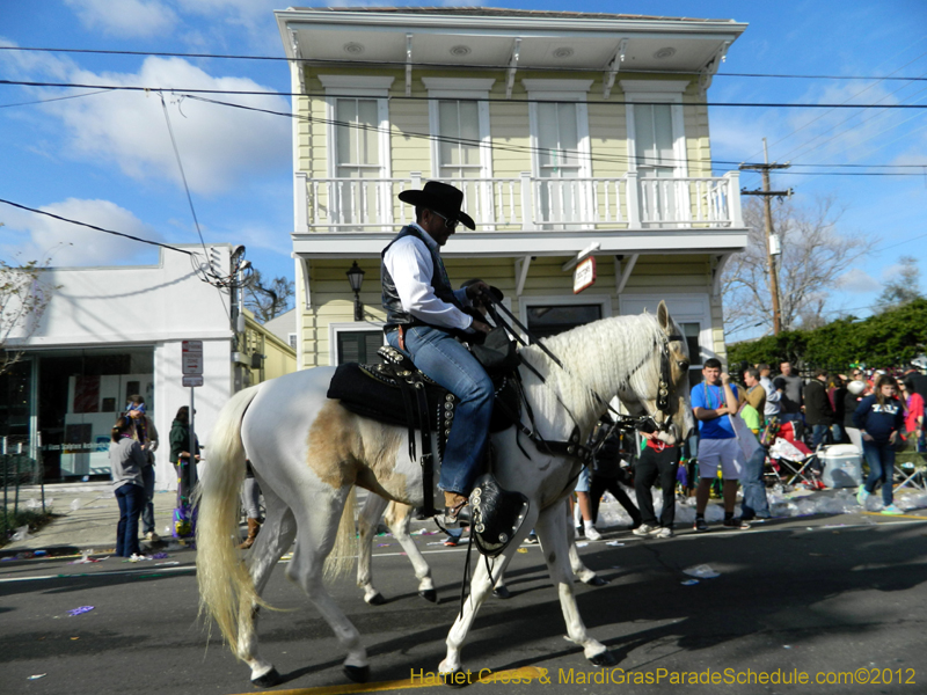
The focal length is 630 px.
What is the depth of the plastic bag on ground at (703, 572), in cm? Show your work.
Edges: (683, 572), (718, 572)
True size ≈ 32.0 cm
Size in pixels = 718 − 683 = 35 px
Distance = focal length × true size / size in pixels = 630 × 32.0 / 35 = 576.0 cm
